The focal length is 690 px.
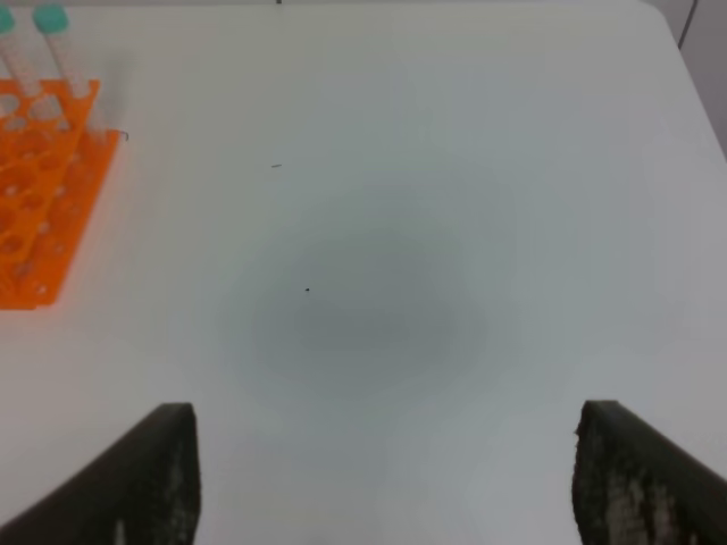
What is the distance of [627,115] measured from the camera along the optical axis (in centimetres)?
57.0

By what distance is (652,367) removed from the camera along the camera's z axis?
425 mm

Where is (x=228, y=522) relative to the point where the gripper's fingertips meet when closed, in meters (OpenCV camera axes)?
(-0.075, 0.102, 0.249)

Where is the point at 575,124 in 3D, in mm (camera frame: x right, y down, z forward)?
(170, -121, 564)

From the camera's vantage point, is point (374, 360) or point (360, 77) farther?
point (360, 77)

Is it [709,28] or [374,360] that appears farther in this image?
[709,28]

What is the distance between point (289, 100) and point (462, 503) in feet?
1.185

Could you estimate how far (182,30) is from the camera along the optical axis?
64.6cm

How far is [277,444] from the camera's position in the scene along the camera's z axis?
0.395 meters

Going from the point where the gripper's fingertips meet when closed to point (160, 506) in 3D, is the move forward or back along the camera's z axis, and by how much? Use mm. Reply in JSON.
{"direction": "back", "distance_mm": 20}

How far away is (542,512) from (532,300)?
0.139 m

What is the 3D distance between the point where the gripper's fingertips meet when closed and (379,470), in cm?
27.7

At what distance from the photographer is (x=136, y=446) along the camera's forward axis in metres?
0.099

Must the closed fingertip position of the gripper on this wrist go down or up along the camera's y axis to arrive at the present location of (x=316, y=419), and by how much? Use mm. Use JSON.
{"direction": "down", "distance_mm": 55}

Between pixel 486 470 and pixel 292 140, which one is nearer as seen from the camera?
pixel 486 470

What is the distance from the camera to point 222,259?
479mm

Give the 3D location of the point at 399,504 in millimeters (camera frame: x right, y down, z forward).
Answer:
(18, 124, 374)

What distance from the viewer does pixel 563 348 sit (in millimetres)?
433

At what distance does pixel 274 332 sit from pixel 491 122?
0.260 m

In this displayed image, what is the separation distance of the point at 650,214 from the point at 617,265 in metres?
0.058

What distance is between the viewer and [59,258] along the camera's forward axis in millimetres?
467

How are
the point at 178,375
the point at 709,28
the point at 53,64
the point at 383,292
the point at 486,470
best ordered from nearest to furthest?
the point at 486,470, the point at 178,375, the point at 383,292, the point at 53,64, the point at 709,28

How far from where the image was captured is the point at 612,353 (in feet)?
1.412

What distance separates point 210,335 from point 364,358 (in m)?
0.099

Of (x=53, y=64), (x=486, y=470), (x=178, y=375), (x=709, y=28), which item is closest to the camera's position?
(x=486, y=470)

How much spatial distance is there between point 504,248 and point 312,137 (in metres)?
0.182

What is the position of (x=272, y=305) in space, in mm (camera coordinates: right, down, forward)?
(-62, 21, 454)
